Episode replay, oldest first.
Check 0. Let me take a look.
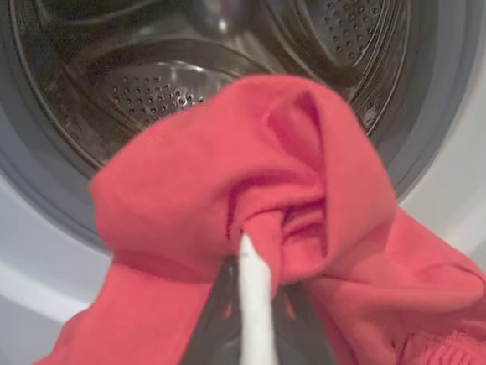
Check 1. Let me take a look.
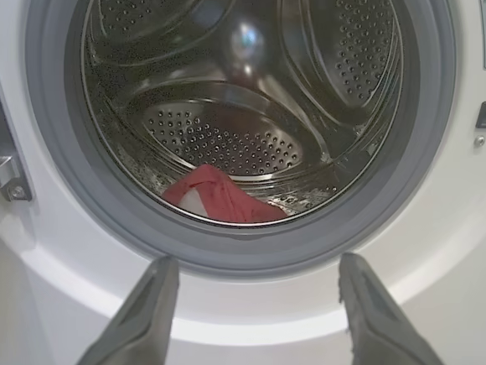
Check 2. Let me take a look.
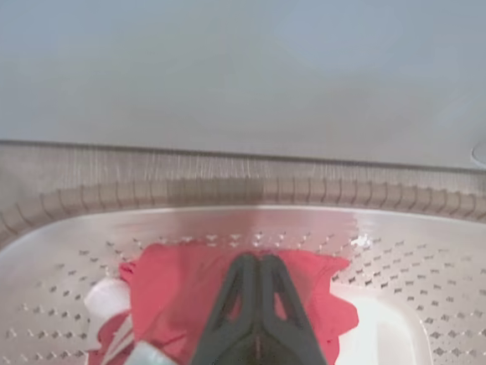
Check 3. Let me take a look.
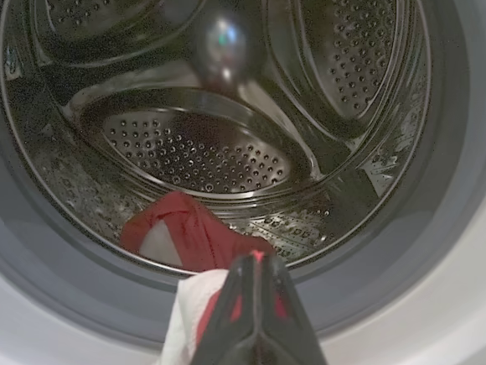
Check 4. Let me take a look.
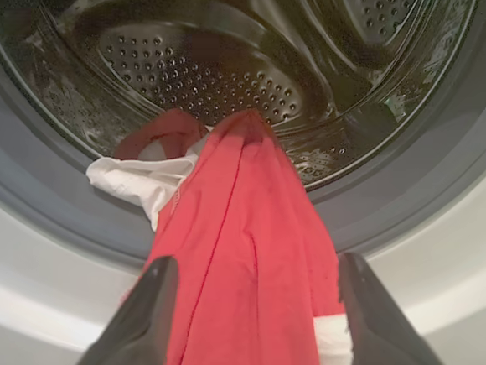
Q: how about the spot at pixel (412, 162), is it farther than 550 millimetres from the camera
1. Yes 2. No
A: 2
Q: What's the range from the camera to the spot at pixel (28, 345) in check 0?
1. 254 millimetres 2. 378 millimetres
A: 2
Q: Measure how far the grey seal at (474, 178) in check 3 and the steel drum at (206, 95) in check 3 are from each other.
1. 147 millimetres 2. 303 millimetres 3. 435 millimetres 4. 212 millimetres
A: 3
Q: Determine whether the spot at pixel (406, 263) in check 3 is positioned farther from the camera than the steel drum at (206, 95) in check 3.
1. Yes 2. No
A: 2
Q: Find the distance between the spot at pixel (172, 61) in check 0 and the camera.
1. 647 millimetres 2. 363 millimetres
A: 1
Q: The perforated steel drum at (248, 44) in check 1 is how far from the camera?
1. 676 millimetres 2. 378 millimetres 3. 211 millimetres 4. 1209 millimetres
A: 1
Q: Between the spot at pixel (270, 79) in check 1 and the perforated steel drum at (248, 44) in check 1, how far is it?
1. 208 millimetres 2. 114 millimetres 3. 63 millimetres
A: 3
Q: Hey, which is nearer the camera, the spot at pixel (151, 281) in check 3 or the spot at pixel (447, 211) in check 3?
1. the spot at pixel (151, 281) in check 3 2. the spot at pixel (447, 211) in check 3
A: 2
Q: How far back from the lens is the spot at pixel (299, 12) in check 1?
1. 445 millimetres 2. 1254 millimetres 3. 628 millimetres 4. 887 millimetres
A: 3
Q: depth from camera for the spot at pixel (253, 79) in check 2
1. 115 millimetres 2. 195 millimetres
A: 2
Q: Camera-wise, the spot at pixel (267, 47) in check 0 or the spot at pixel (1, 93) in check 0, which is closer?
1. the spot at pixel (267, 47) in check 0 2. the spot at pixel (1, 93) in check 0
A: 2
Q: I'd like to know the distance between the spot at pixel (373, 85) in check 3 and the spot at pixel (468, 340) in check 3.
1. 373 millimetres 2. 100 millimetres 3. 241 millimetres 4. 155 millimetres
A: 1
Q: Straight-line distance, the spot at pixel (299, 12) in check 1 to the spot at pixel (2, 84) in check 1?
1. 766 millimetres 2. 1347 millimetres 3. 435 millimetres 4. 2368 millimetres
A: 3
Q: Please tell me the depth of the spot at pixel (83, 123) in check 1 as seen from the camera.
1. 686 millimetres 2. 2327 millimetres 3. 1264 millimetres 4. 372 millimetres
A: 4
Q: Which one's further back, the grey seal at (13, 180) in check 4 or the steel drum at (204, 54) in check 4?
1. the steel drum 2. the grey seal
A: 1
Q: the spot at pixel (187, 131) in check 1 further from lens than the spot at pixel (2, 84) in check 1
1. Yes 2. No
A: 1
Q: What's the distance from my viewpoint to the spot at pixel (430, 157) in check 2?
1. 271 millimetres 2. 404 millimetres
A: 1
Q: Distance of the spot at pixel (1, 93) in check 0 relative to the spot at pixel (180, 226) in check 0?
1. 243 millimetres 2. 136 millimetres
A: 1
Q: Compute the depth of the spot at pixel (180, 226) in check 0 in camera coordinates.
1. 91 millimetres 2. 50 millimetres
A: 1
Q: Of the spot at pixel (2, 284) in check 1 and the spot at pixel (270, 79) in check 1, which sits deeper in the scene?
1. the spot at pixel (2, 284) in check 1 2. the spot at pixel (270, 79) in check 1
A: 2
